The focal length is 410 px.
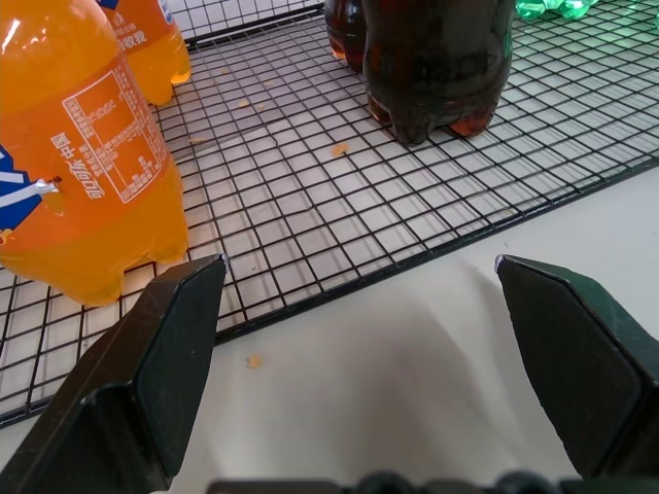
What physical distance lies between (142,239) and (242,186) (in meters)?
0.062

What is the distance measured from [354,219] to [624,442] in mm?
116

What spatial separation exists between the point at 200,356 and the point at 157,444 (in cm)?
2.3

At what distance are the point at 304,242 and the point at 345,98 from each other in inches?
4.77

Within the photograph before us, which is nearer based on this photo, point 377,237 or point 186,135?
point 377,237

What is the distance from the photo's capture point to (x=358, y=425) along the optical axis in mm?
106

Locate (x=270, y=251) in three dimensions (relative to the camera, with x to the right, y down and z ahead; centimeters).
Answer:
(-2.3, 0.1, 15.7)

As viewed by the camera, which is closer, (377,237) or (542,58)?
(377,237)

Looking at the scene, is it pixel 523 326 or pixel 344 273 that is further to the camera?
pixel 344 273

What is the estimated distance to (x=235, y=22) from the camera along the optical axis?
1.163 ft

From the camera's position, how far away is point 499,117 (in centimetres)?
20.4

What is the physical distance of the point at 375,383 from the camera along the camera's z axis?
114 millimetres

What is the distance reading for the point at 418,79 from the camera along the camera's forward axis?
0.546 ft

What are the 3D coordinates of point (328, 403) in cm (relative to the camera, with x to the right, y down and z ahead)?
(0.0, 4.3, 11.1)

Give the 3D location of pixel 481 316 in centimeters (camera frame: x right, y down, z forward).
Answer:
(4.7, 2.1, 12.5)

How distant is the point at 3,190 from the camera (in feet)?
0.354

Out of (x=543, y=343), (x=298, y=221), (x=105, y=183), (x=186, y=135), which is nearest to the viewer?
(x=543, y=343)

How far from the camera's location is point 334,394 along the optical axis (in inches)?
4.44

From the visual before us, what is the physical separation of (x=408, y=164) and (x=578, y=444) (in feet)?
0.449

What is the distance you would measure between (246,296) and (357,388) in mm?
52

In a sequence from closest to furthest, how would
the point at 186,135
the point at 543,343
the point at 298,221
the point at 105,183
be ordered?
the point at 543,343 < the point at 105,183 < the point at 298,221 < the point at 186,135

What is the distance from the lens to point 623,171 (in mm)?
162

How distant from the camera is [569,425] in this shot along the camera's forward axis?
0.074 metres
